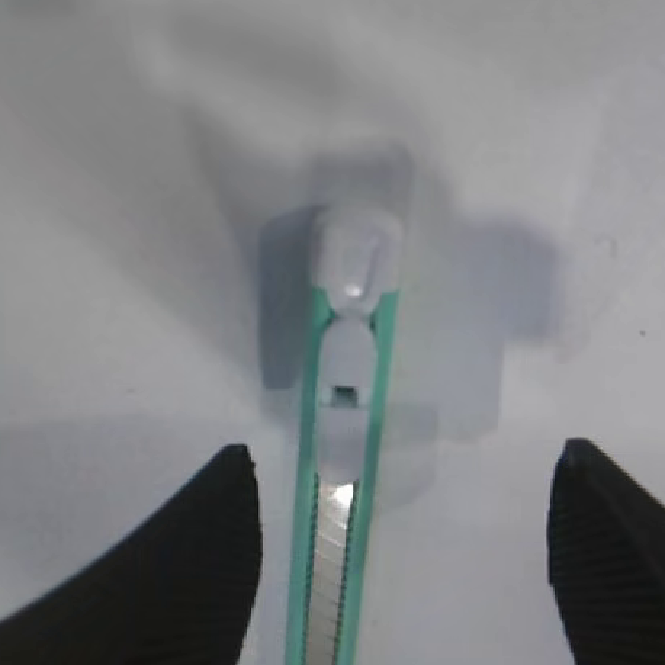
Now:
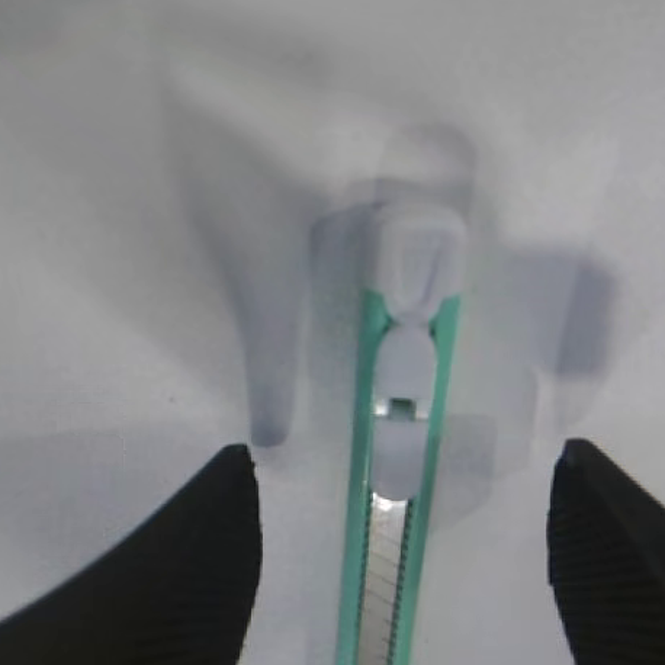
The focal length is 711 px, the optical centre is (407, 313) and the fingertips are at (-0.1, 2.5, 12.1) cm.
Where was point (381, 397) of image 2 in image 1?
[325, 386]
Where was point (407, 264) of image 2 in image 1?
[347, 262]
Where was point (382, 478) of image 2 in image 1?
[328, 463]
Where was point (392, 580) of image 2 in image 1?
[339, 562]
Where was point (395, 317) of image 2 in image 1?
[337, 311]
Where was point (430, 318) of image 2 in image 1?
[370, 312]
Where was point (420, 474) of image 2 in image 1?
[363, 458]
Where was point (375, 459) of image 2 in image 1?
[321, 445]
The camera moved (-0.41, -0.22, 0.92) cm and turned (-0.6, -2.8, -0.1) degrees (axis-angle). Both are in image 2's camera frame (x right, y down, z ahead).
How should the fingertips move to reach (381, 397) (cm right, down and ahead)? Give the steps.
Same point in image 1: (325, 386)
Lens distortion: small
Without the rotation = (325, 386) rotated by (0.6, 2.8, 0.1) degrees = (360, 378)
Parallax in x = 360 - 381 = -21 px
Pixels from centre = 360 - 407 = -47 px
Depth = (focal length · move right - pixels from centre · move ahead) / parallax = (711 · (-0.41) - (-47) · 0.92) / (-21) = (-291.51 - (-43.24)) / (-21) = -248.27 / (-21) = 11.8 cm
Right of the camera = (x - centre x) · depth / focal length = (381 - 407) · 11.8 / 711 = -0.4 cm
Down from the camera = (y - centre y) · depth / focal length = (397 - 313) · 11.8 / 711 = 1.4 cm
From the fingertips = (right, down, depth) - fingertips = (-0.4, 1.4, 11.8) - (-0.1, 2.5, 12.1) = (-0.3, -1.1, -0.3) cm
Between the fingers? maybe
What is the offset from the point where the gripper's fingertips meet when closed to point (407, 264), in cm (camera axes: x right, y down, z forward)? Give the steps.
Same point in image 1: (347, 262)
Lens distortion: small
Without the rotation = (347, 262) rotated by (0.6, 2.8, 0.1) degrees = (382, 255)
Parallax in x = 382 - 407 = -25 px
Pixels from centre = 382 - 407 = -25 px
Depth = (focal length · move right - pixels from centre · move ahead) / parallax = (711 · (-0.41) - (-25) · 0.92) / (-25) = (-291.51 - (-23)) / (-25) = -268.51 / (-25) = 10.7 cm
Right of the camera = (x - centre x) · depth / focal length = (407 - 407) · 10.7 / 711 = 0.0 cm
Down from the camera = (y - centre y) · depth / focal length = (264 - 313) · 10.7 / 711 = -0.7 cm
From the fingertips = (right, down, depth) - fingertips = (0.0, -0.7, 10.7) - (-0.1, 2.5, 12.1) = (0.1, -3.2, -1.4) cm
Between the fingers? no
